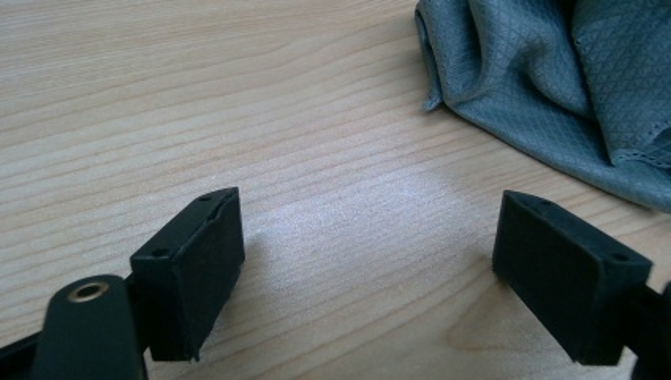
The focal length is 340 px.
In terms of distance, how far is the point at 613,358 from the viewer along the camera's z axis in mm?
63

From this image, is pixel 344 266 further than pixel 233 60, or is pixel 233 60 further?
pixel 233 60

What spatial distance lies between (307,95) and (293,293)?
0.076m

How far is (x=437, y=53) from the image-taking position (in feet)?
0.395

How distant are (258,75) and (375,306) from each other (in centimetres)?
10.0

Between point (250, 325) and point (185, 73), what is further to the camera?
point (185, 73)

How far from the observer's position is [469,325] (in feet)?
0.308

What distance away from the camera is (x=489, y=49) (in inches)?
4.15

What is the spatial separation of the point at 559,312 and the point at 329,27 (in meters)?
0.139

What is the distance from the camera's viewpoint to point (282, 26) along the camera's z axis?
0.511 feet

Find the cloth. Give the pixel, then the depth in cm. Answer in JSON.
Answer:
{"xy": [554, 79], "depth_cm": 11.2}

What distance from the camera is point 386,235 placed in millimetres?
106

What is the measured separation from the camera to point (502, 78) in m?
0.116

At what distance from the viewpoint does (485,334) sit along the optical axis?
9.3 cm

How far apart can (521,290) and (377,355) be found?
1.55 inches

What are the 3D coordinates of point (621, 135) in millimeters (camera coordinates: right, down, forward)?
(87, -17, 104)

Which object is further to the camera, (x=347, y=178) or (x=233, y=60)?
(x=233, y=60)

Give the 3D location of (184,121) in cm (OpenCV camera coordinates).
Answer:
(-5.6, -2.6, 12.8)
